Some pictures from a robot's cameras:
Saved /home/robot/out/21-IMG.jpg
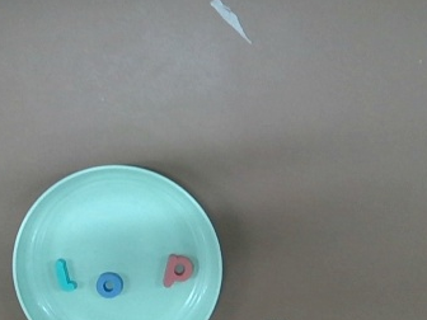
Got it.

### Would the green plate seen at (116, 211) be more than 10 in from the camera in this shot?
Yes

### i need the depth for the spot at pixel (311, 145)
19.2 in

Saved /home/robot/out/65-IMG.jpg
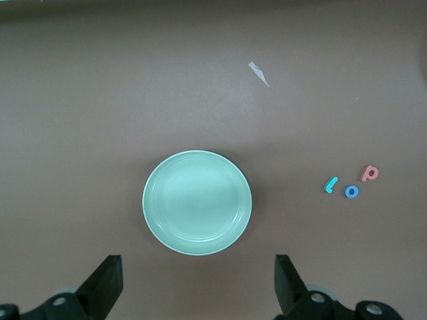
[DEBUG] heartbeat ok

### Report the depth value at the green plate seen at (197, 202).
19.2 in

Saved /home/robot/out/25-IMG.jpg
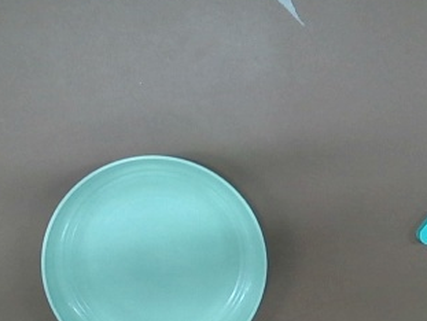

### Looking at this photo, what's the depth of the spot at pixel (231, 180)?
19.0 in

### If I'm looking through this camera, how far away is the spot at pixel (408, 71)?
18.8 in

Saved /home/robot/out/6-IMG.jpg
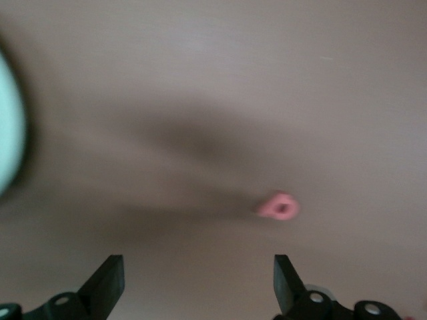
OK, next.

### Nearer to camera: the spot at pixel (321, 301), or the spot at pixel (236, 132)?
The spot at pixel (321, 301)

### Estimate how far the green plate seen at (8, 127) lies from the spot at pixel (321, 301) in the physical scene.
9.9 in

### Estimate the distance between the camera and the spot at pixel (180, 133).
9.1 in

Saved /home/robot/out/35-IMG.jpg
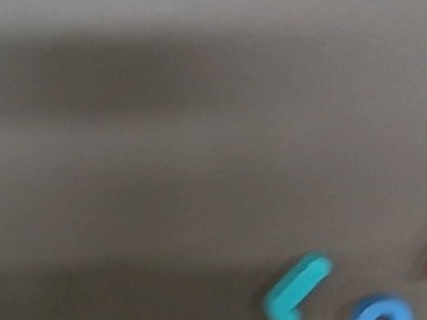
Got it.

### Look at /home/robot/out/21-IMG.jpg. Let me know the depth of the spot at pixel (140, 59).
18.2 in

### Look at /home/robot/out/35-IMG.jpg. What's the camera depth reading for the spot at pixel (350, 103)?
9.9 in

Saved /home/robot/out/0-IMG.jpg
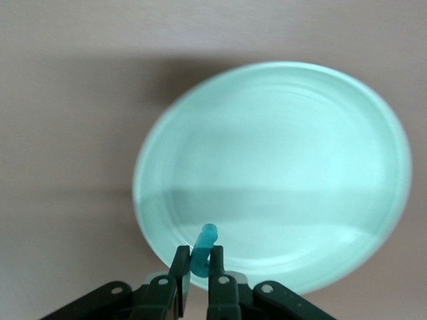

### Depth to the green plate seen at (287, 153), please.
7.7 in

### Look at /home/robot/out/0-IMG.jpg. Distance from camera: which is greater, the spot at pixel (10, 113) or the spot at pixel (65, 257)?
The spot at pixel (65, 257)

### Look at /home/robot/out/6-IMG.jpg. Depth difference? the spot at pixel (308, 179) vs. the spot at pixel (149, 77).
1.4 in

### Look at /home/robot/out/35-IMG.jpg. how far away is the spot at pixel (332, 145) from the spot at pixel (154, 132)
2.8 in

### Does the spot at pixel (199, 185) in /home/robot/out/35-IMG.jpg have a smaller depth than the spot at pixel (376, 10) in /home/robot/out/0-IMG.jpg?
No

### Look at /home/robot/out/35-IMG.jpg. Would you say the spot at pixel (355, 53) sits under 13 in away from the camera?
Yes

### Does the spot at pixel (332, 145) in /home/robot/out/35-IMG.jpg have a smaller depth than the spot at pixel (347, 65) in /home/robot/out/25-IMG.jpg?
Yes

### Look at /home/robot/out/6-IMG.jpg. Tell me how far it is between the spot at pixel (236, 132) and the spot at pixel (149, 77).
3.5 in

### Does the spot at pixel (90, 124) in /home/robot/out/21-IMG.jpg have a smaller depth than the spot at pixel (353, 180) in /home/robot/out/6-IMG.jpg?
No

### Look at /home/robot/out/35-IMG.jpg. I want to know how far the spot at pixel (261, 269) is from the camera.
10.3 in

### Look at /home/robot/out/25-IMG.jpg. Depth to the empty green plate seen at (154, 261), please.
19.0 in

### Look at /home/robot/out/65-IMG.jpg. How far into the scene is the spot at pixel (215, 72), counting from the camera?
18.0 in

